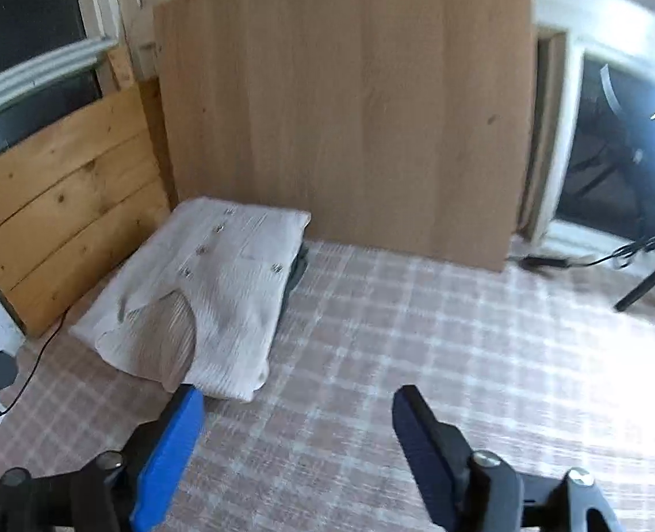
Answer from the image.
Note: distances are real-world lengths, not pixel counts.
Straight-line distance, the spot at pixel (69, 350) to the spot at pixel (447, 131)? Round it. Spell it out. Twenty-three inches.
How far does the camera sit from the spot at pixel (271, 295)? Round it. Spell it out. Fifteen inches.
Give an estimate of the distance between the spot at pixel (271, 295) and the spot at pixel (0, 319). Round it. Spell it out. Seventeen inches.
Quick check: how far is the spot at pixel (467, 97) from the spot at pixel (451, 436)? Round it. Spell it out. Sixteen inches.
As seen in the photo, which lies farther from the camera: the spot at pixel (447, 131) or the spot at pixel (451, 436)? The spot at pixel (447, 131).
How far does the spot at pixel (467, 97) lie from the point of view of this shot? Round it. Spell it out. Fifteen inches.
